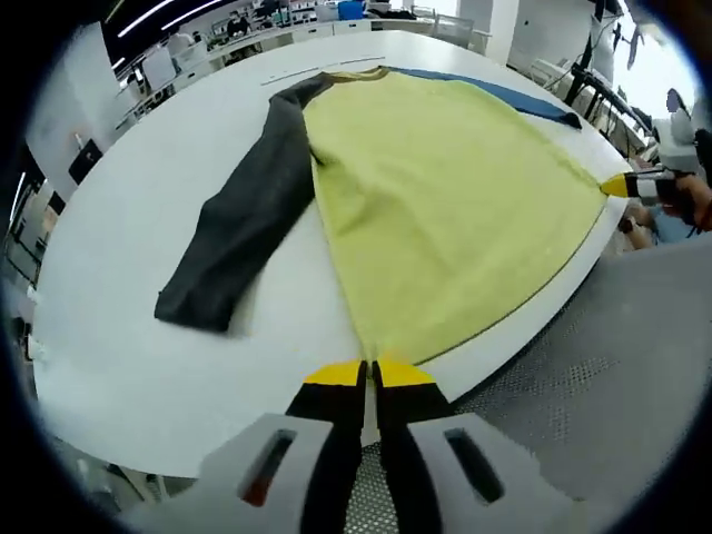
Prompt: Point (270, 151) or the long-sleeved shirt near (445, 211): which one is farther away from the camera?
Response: point (270, 151)

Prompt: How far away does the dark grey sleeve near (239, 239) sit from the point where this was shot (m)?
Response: 0.164 m

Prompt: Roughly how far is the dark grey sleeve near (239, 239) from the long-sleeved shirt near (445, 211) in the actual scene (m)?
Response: 0.160 m

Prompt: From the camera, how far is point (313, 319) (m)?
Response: 0.148 m

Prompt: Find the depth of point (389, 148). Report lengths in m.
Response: 0.205 m

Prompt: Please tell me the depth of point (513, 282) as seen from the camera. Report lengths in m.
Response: 0.144 m

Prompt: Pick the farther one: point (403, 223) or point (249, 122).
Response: point (249, 122)

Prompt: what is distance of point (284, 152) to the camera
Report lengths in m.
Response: 0.205 m

